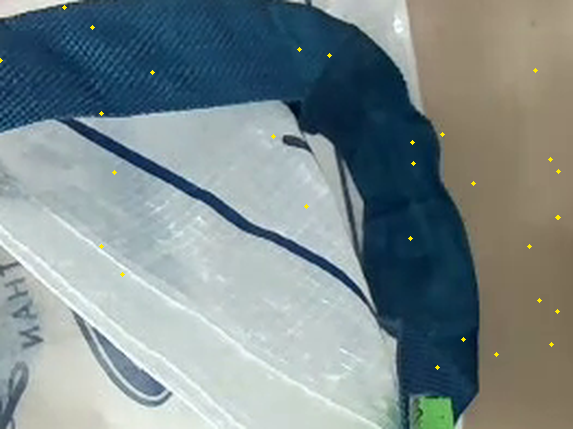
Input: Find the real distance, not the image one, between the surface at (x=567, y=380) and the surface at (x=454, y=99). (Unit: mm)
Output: Approximately 129mm
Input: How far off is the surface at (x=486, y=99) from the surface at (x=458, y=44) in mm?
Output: Approximately 25mm
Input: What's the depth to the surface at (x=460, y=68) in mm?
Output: Approximately 311mm
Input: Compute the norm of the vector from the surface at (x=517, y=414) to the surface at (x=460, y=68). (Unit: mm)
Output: Approximately 150mm
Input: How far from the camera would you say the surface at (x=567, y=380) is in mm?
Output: Approximately 320mm
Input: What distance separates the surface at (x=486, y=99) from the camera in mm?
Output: Approximately 310mm
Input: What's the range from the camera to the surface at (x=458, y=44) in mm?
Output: Approximately 309mm
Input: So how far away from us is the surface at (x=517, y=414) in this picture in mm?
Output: Approximately 328mm
